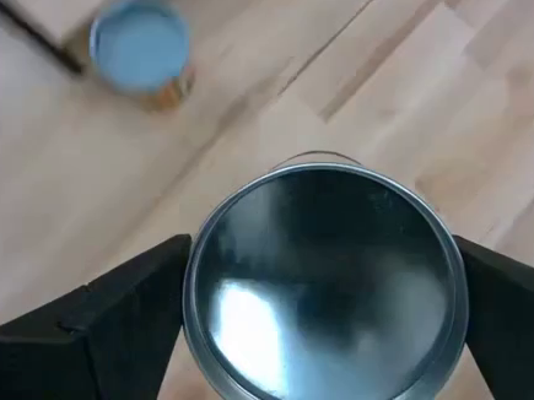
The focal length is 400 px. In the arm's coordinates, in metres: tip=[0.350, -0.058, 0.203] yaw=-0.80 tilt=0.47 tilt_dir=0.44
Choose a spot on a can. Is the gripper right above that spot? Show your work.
Can: at (323, 280)
Spot straight below the gripper: (317, 252)
Error right in the picture ≈ -0.001 m
Error up in the picture ≈ -0.006 m
Picture right, in the arm's axes = (cos(yaw), sin(yaw)) = (cos(-0.80), sin(-0.80)) = (0.697, -0.717)
Picture up, in the arm's axes = (-sin(yaw), cos(yaw)) = (0.717, 0.697)
Move = error right × picture right + error up × picture up = -0.001 × (0.697, -0.717) + (-0.006) × (0.717, 0.697) = (-0.005, -0.003) m
Goal = tip + move = (0.350, -0.058) + (-0.005, -0.003) = (0.345, -0.061) m
Length of the move = √((-0.005)² + (-0.003)²) = 0.006 m
Lined up (within 0.02 m)? 0.006 < 0.02, so yes
